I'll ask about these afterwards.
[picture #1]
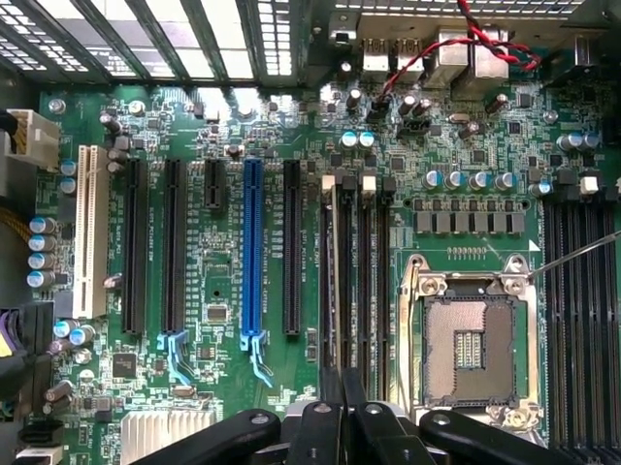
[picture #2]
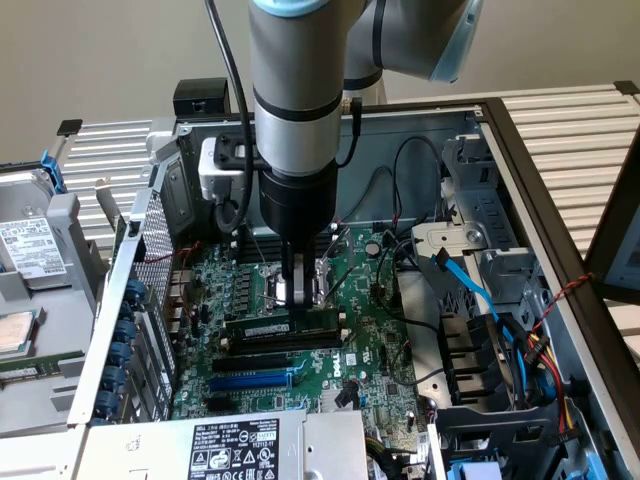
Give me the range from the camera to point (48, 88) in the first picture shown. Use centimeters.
20.3 centimetres
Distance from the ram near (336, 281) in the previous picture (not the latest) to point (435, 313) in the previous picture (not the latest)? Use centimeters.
5.6 centimetres
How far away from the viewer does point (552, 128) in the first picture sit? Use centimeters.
21.4 centimetres
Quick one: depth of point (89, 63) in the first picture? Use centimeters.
18.4 centimetres
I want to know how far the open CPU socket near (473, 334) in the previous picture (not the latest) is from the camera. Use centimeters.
20.5 centimetres
